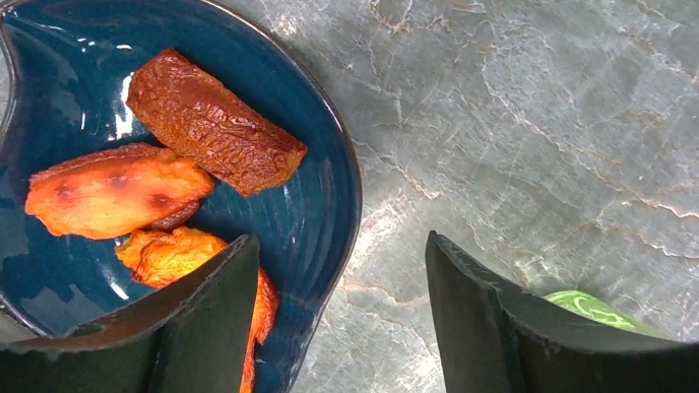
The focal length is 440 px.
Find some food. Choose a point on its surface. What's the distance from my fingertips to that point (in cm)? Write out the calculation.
Where the fingertips would meet: pixel (341, 248), depth ≈ 14.9 cm
Food: pixel (190, 111), depth ≈ 17.0 cm
Ahead = object depth - fingertip depth = 17.0 - 14.9 = 2.1 cm
Right of the fingertips ≈ -5.9 cm
Down from the fingertips ≈ -5.0 cm
Total distance = sqrt(ahead^2 + right^2 + down^2) = sqrt(2.1^2 + (-5.9)^2 + (-5.0)^2) = 8.0 cm
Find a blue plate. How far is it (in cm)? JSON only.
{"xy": [82, 29], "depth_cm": 16.6}
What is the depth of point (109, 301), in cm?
20.8
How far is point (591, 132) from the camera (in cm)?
21.2
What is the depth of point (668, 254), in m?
0.23
